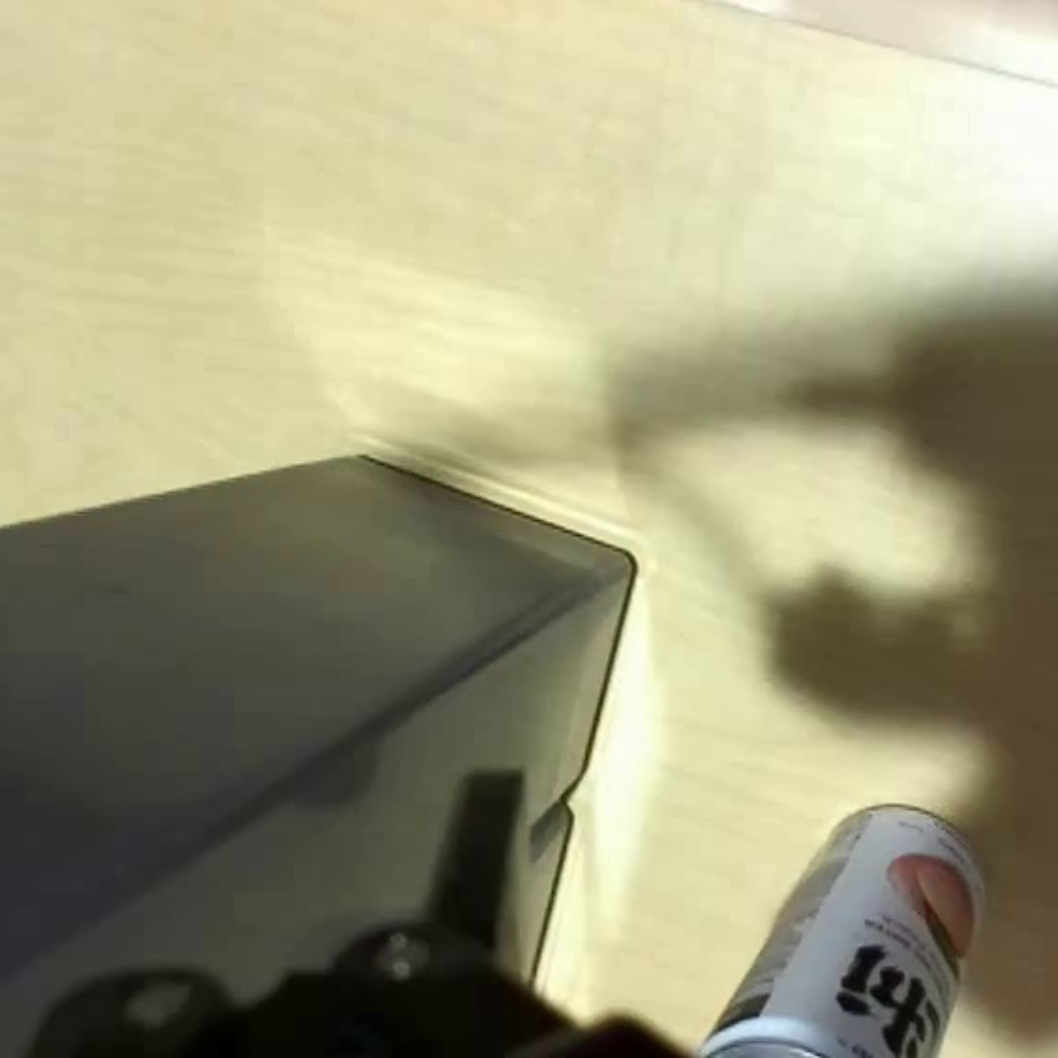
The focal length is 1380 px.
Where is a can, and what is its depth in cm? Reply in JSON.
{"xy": [820, 1045], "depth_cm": 32.7}
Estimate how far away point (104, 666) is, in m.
0.29
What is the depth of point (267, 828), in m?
0.26
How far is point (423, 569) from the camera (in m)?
0.39
